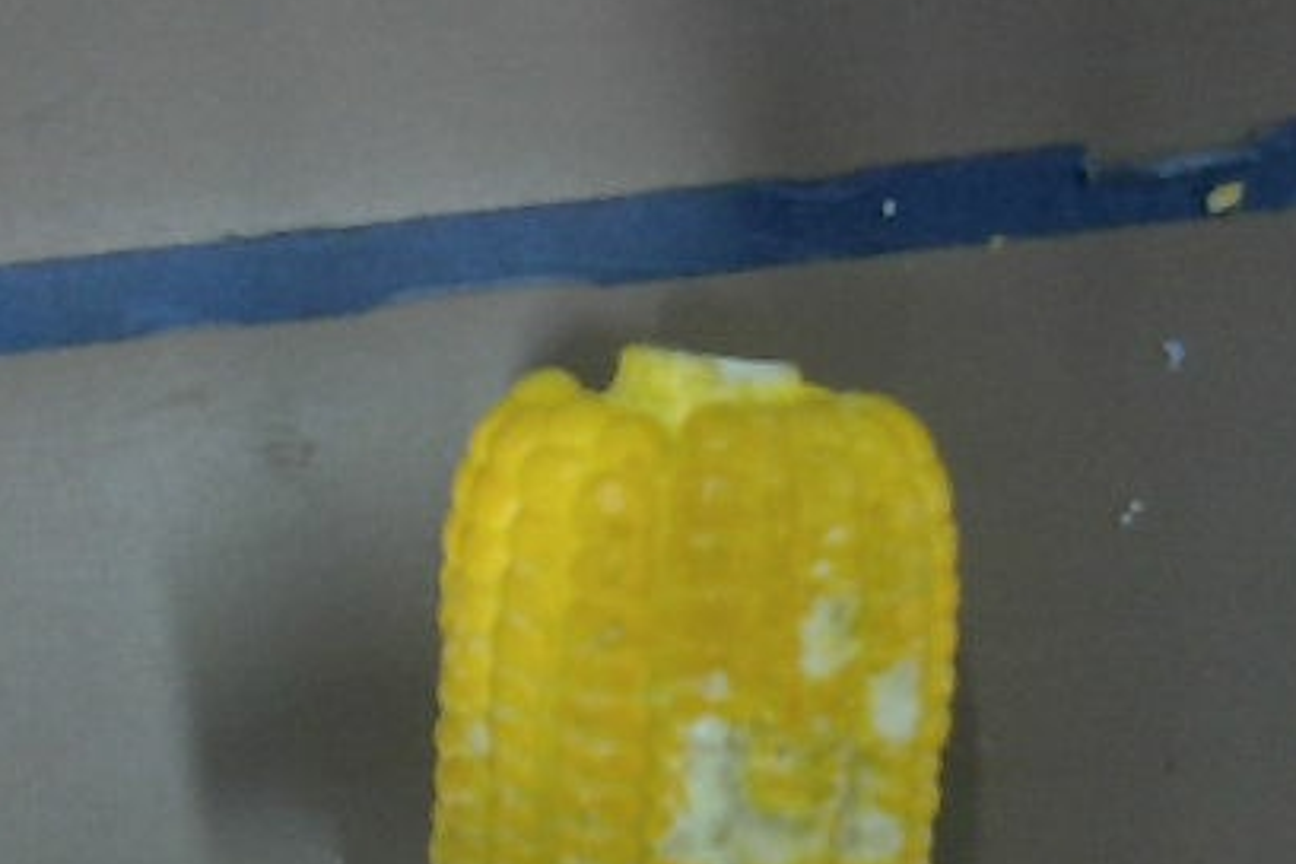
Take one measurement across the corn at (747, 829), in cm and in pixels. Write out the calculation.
True size ≈ 4.9 cm
Edges: (437, 818), (929, 836)
Size in the image = sqrt((929 - 437)^2 + (836 - 818)^2) = 492 px
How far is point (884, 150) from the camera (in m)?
0.164
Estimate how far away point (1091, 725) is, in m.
0.178
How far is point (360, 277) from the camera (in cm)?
16.6
